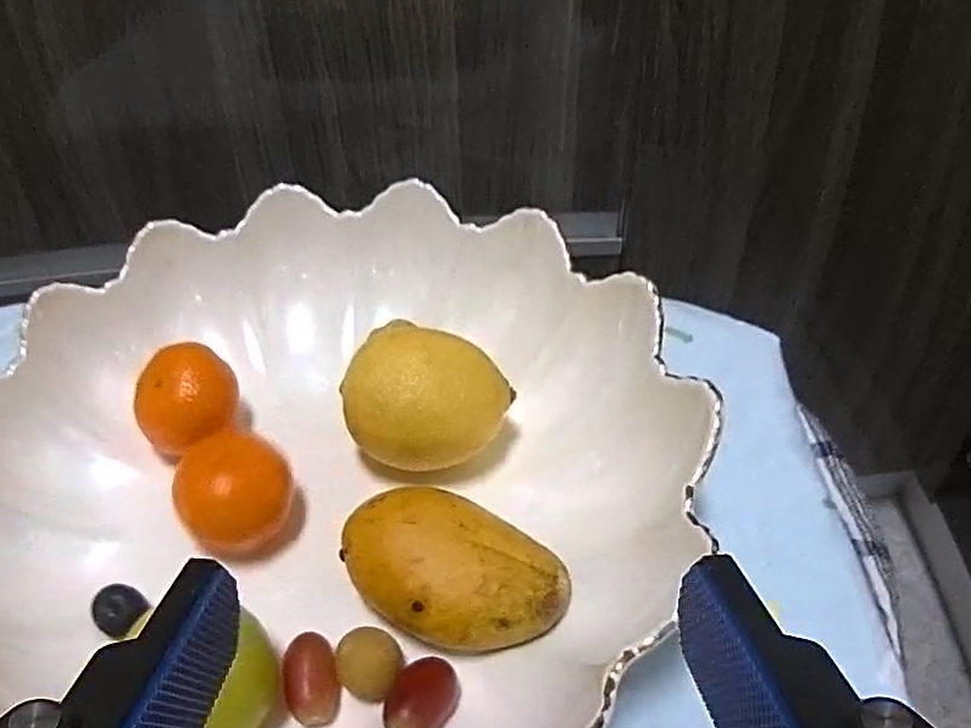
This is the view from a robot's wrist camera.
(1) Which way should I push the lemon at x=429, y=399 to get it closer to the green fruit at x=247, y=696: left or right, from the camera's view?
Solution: left
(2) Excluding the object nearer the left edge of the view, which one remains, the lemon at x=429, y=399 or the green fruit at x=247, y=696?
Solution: the lemon
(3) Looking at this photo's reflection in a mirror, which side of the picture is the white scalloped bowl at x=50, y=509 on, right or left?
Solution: right
